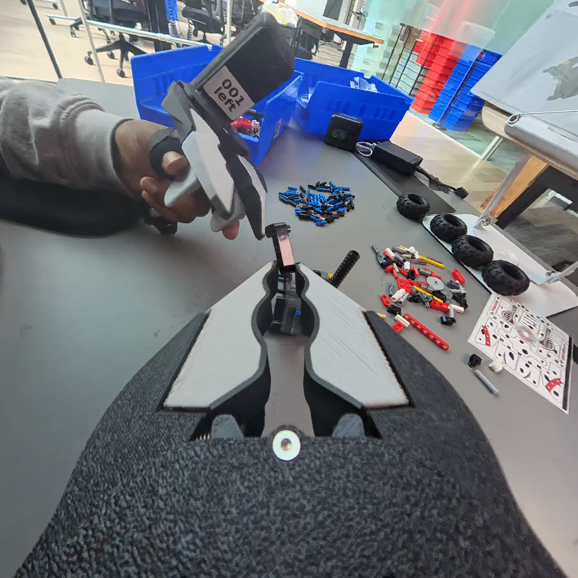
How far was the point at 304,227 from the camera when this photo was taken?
1.161ft

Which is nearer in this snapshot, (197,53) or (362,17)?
(197,53)

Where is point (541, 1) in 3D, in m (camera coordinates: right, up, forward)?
(2.782, 3.160, 2.670)

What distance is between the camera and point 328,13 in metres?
3.466

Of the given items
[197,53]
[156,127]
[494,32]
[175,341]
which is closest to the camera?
[175,341]

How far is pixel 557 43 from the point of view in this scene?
0.976 feet

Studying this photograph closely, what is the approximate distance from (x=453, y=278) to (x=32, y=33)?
4.704 m

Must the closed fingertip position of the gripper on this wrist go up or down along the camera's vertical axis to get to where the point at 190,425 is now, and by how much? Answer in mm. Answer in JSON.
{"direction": "down", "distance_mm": 47}

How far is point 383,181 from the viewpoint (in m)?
0.511

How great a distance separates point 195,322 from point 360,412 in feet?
0.208

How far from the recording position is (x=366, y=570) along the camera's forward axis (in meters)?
0.037

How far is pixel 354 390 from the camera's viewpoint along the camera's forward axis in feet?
0.219

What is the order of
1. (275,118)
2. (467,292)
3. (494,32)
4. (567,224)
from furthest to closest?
(494,32)
(567,224)
(275,118)
(467,292)

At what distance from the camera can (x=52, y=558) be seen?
0.040 metres

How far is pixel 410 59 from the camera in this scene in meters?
4.172

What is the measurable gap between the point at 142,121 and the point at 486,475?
12.50 inches

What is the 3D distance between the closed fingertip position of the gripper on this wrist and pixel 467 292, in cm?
30.7

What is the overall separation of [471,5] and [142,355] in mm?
5531

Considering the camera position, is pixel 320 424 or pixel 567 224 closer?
pixel 320 424

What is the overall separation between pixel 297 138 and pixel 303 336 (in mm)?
511

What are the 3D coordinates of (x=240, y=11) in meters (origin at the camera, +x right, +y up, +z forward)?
(-0.754, 4.300, 3.759)

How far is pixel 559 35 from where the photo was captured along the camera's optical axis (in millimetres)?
298

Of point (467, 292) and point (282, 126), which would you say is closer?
point (467, 292)

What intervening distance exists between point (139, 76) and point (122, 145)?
9.49 inches

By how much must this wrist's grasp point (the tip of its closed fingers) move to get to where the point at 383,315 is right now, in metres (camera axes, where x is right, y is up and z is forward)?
(0.106, -0.044, 0.119)

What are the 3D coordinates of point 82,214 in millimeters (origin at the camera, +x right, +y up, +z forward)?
(-220, 80, 259)

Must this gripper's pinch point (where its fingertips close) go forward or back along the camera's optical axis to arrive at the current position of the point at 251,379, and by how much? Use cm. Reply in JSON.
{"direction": "back", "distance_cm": 8.3}
